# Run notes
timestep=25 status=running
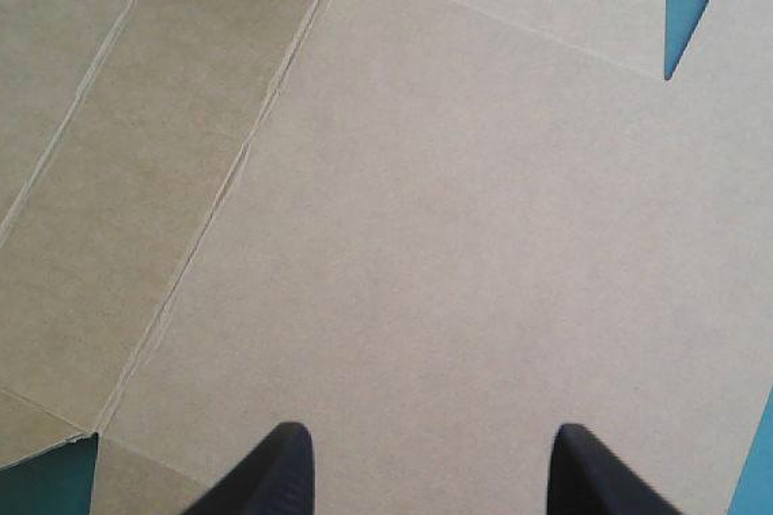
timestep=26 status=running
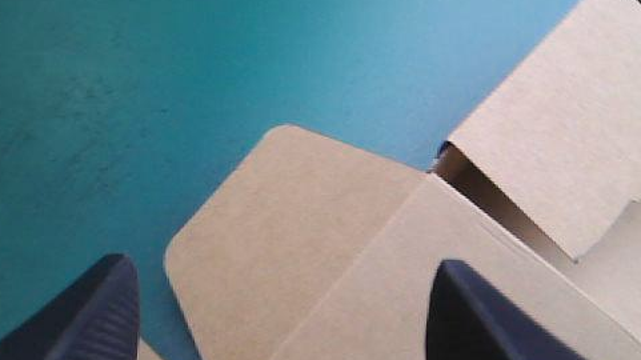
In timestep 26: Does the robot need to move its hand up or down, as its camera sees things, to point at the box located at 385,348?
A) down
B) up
A
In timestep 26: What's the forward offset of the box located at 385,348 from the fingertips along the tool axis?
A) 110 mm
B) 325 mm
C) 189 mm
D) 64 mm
C
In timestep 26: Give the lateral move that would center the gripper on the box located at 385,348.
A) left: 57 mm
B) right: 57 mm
B
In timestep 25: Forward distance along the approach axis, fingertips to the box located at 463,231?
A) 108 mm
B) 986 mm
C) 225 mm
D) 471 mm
C
